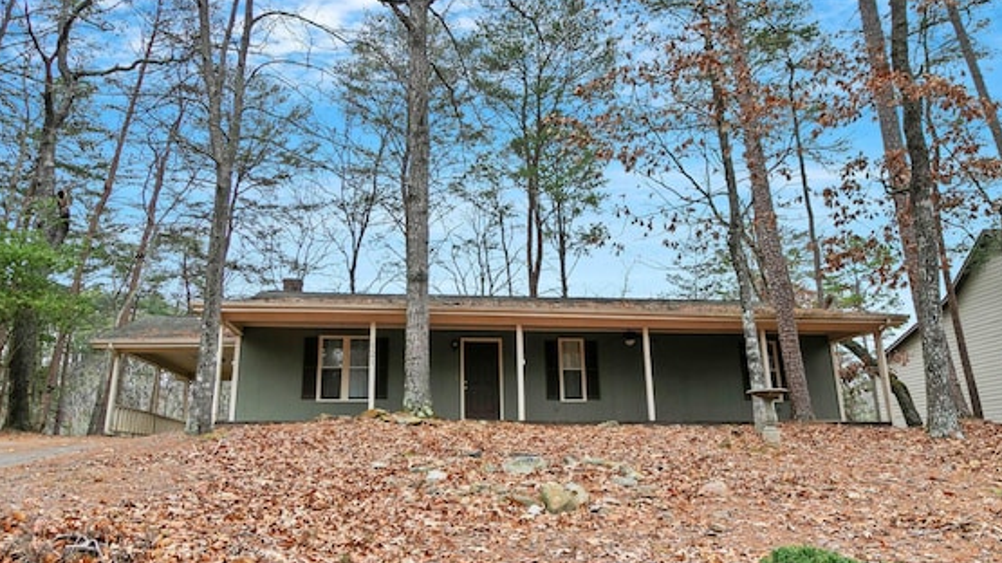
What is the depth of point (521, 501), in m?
5.656
